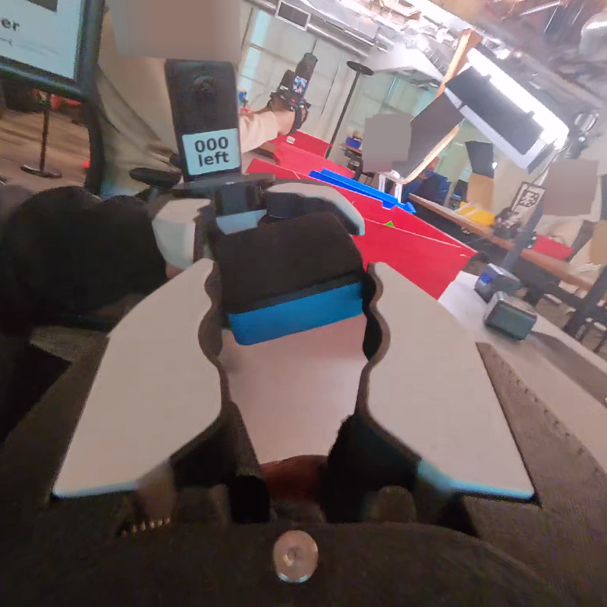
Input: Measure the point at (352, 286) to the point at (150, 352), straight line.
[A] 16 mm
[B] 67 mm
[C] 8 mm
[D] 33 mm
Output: [B]
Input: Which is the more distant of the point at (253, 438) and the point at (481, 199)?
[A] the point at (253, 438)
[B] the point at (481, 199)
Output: [B]
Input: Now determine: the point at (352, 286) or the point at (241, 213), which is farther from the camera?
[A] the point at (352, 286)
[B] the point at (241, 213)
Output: [B]
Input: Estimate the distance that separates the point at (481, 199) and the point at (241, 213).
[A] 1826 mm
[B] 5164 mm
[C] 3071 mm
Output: [C]
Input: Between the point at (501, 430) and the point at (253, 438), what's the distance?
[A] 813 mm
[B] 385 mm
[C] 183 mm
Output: [C]
